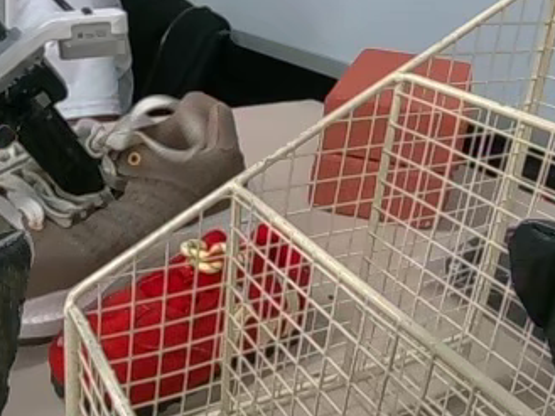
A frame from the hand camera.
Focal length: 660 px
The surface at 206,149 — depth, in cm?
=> 40.6cm
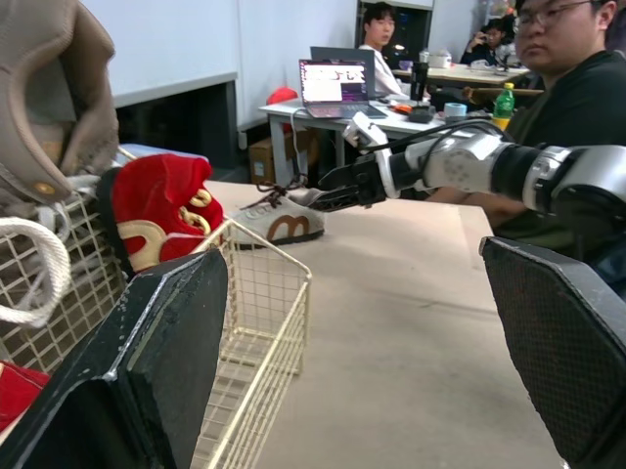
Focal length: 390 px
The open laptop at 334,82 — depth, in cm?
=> 163.9cm
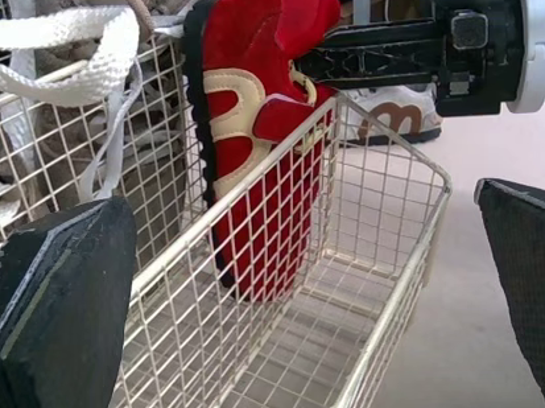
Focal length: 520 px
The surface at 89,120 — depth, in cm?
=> 22.1cm
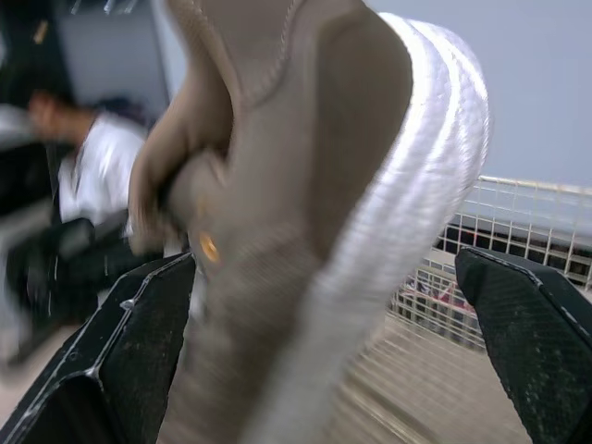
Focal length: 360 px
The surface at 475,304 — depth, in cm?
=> 9.3cm
